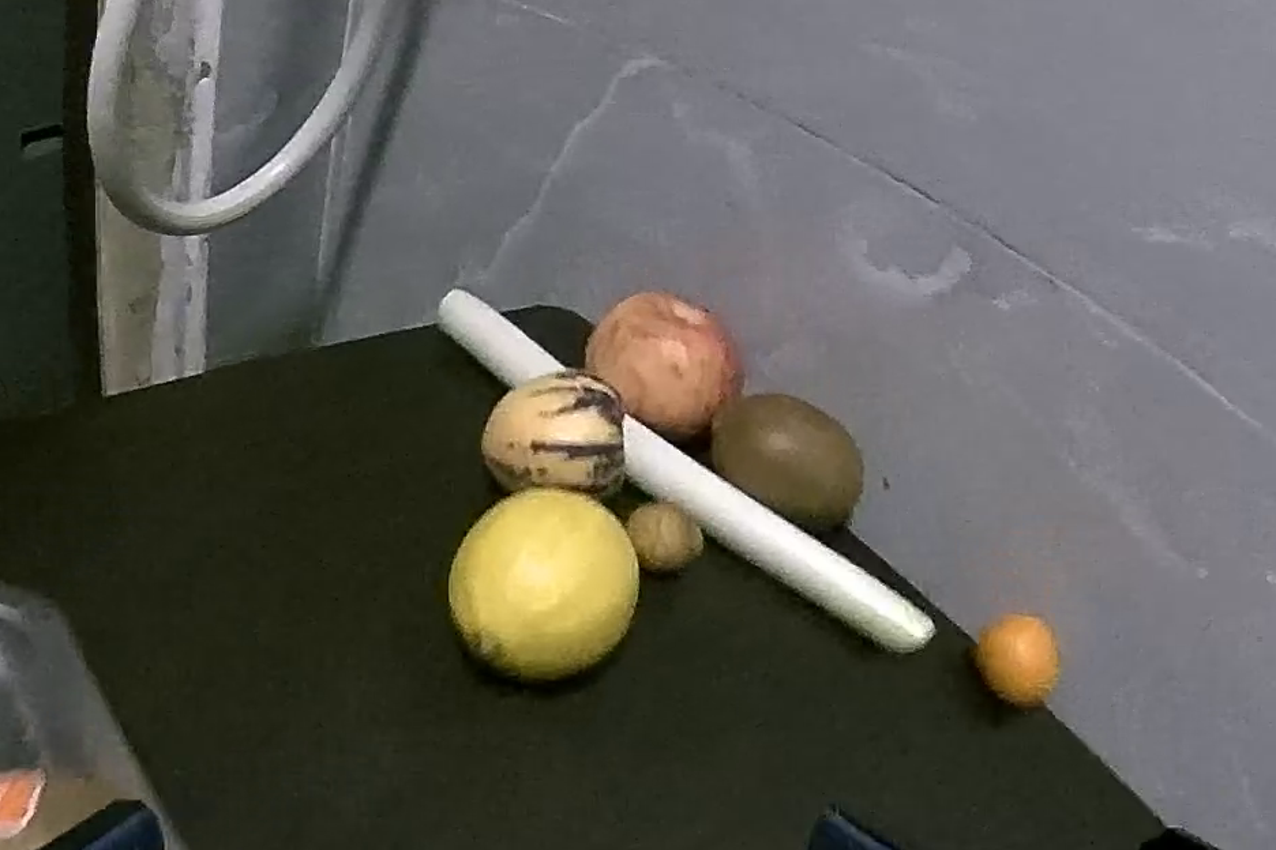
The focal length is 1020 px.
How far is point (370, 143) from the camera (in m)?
0.609
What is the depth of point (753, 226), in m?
0.406
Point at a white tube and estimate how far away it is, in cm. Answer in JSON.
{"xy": [683, 467], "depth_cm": 38.1}
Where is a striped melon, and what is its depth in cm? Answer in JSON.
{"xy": [556, 433], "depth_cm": 35.1}
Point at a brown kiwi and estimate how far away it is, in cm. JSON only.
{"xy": [788, 457], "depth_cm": 37.6}
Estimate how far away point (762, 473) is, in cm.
37.9
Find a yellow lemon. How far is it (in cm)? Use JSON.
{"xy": [543, 583], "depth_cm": 28.6}
